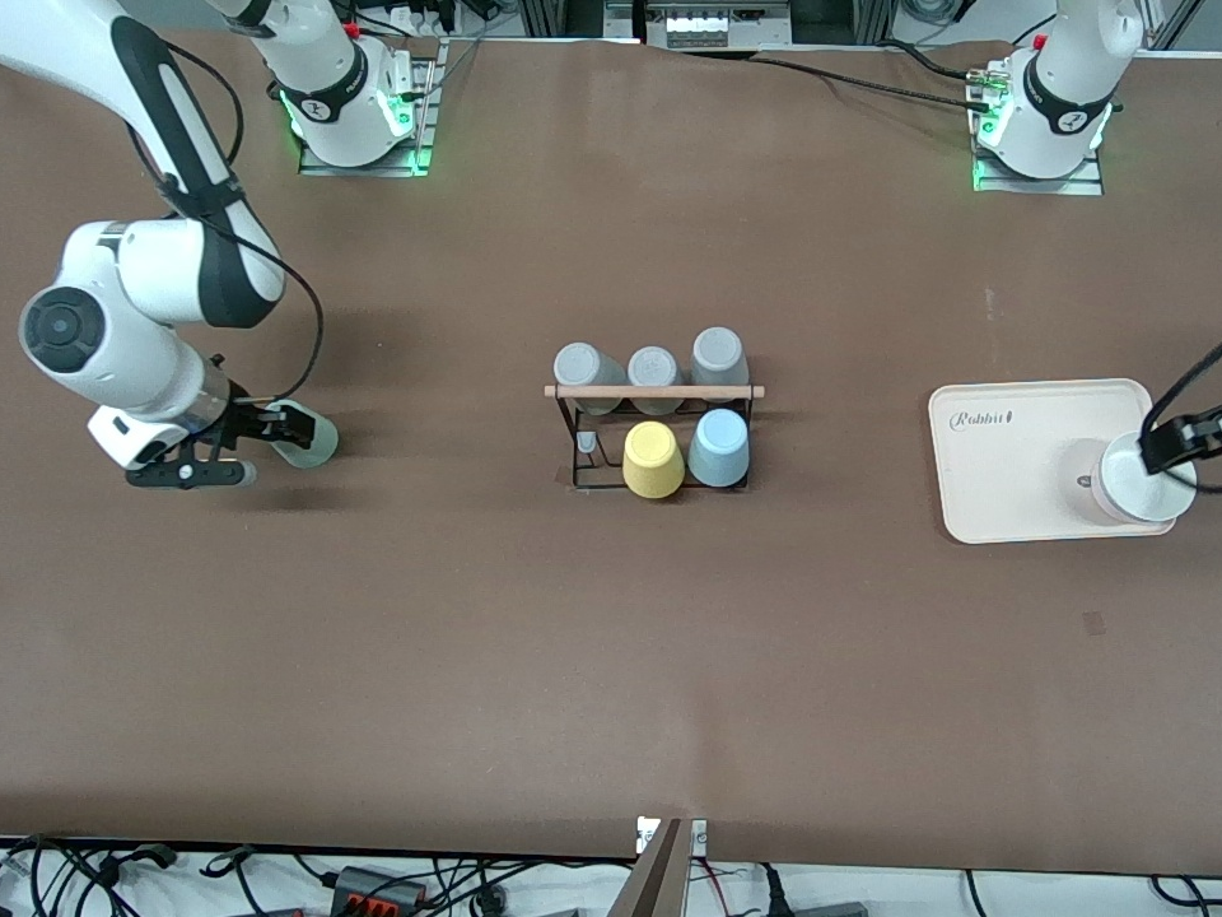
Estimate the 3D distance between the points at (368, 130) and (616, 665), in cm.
86.0
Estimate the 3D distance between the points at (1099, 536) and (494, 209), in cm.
97.0
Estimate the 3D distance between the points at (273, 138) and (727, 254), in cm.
72.8
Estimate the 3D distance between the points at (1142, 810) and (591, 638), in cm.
68.5
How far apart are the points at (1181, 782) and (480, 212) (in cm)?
120.4
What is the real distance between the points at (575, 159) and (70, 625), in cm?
92.9
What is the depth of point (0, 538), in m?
1.09
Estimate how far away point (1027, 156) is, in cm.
123.0
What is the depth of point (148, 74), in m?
0.66
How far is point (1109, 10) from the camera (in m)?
0.99
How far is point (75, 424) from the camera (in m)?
1.14
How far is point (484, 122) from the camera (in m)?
1.30
